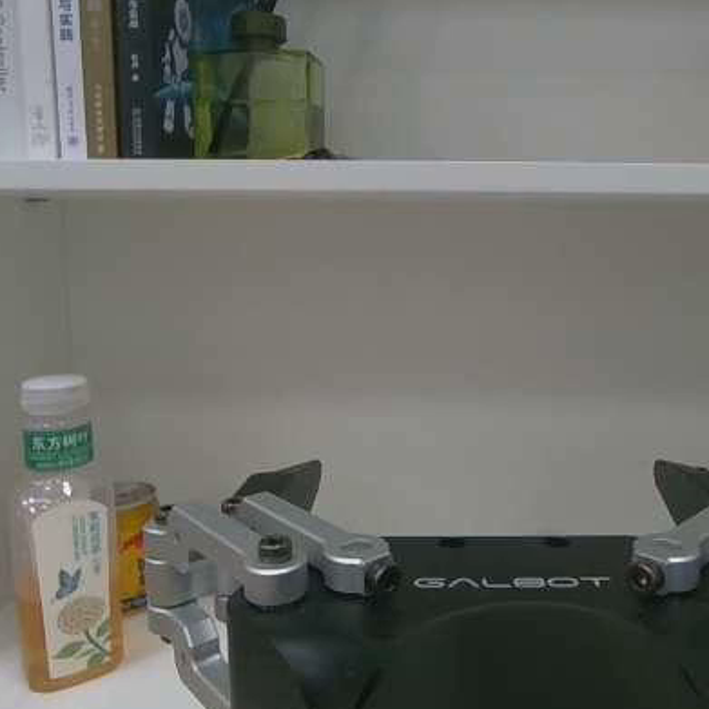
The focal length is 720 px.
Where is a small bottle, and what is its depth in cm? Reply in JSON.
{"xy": [64, 505], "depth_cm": 45.8}
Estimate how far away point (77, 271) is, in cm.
66.5
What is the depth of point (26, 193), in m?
0.467
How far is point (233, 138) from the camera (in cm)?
53.3
